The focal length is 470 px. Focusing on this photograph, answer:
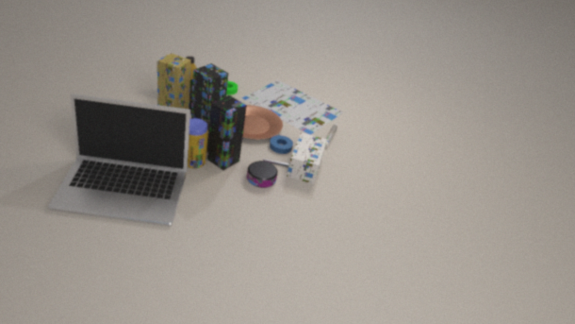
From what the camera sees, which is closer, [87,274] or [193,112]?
[87,274]

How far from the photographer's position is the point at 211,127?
4.195 ft

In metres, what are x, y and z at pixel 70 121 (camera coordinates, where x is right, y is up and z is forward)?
(-0.669, 0.126, 1.388)

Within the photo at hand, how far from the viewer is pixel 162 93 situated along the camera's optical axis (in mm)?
1419

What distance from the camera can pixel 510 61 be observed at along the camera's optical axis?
2277 millimetres

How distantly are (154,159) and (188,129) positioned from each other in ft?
0.448

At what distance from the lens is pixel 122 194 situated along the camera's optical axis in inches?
45.83

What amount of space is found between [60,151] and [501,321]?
3.894ft

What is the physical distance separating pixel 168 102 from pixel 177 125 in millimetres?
260

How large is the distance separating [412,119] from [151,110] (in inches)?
37.68

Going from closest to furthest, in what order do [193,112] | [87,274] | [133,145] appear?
[87,274] < [133,145] < [193,112]

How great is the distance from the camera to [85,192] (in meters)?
1.146

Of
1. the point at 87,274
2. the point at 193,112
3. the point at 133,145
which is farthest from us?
the point at 193,112

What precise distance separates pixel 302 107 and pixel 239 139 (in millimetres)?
424

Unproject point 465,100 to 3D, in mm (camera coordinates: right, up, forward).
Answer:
(675, 234, 1901)

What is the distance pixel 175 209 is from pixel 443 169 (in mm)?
839

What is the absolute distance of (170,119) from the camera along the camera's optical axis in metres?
1.189

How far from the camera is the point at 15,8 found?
6.438 feet

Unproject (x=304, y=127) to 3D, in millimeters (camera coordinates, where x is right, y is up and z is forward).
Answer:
(55, 112, 1569)

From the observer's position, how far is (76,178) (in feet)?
3.870

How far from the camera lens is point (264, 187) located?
50.79 inches
